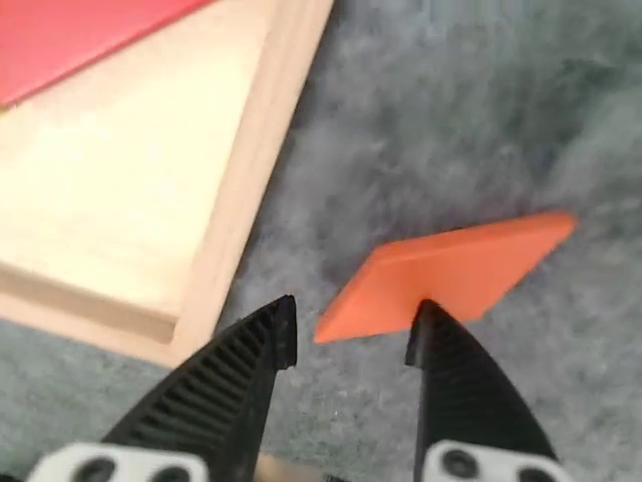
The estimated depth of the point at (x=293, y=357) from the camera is 4.6 inches.
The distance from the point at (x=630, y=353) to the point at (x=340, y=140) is 4.4 inches.
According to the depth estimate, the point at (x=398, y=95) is 4.1 inches from the camera.
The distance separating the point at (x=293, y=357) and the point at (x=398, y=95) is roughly 2.7 inches.
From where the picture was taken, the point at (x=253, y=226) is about 4.9 inches away.
